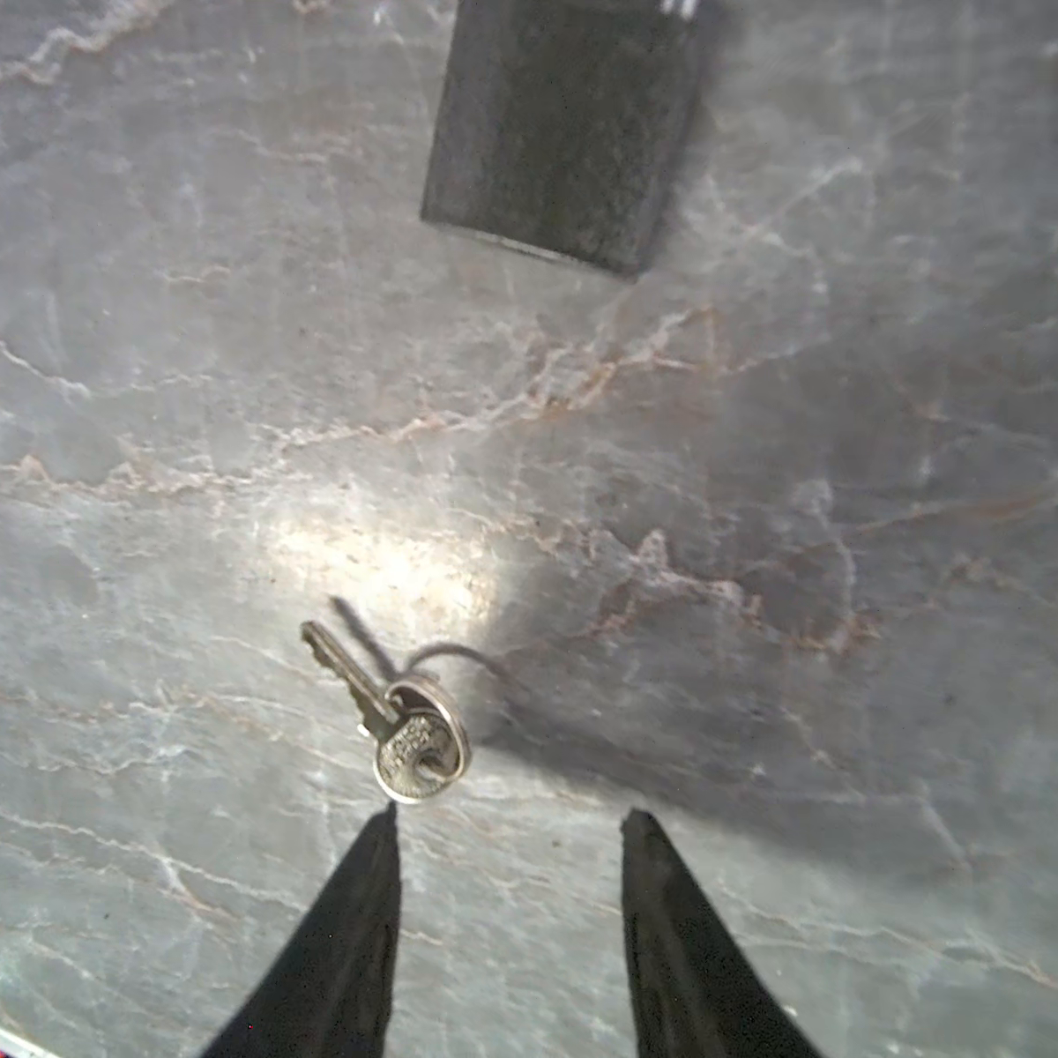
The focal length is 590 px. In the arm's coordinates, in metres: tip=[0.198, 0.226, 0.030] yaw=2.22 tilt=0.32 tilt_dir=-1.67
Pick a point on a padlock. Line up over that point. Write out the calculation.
Padlock: pixel (560, 129)
Spot straight below the gripper: (528, 763)
Gap right in the image ≈ 0.005 m
Gap up in the image ≈ 0.098 m
Image right, in the arm's axes = (cos(yaw), sin(yaw)) = (cos(2.22), sin(2.22)) = (-0.605, 0.797)
Image up, in the arm's axes = (-sin(yaw), cos(yaw)) = (-0.797, -0.605)
Move = gap right · image right + gap up · image up = 0.005 · (-0.605, 0.797) + 0.098 · (-0.797, -0.605) = (-0.081, -0.055) m
New position = tip + move = (0.198, 0.226) + (-0.081, -0.055) = (0.117, 0.171) m
Length of the move = √((-0.081)² + (-0.055)²) = 0.098 m
Lined up before moving (within 0.02 m)? 0.098 ≥ 0.02, so no
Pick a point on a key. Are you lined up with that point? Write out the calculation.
Key: pixel (386, 724)
Spot straight below the gripper: (528, 763)
Gap right in the image ≈ -0.028 m
Gap up in the image ≈ 0.004 m
Image right, in the arm's axes = (cos(yaw), sin(yaw)) = (cos(2.22), sin(2.22)) = (-0.605, 0.797)
Image up, in the arm's axes = (-sin(yaw), cos(yaw)) = (-0.797, -0.605)
Move = gap right · image right + gap up · image up = -0.028 · (-0.605, 0.797) + 0.004 · (-0.797, -0.605) = (0.014, -0.025) m
New position = tip + move = (0.198, 0.226) + (0.014, -0.025) = (0.212, 0.201) m
Length of the move = √(0.014² + (-0.025)²) = 0.029 m
Lined up (within 0.02 m)? 0.029 ≥ 0.02, so no
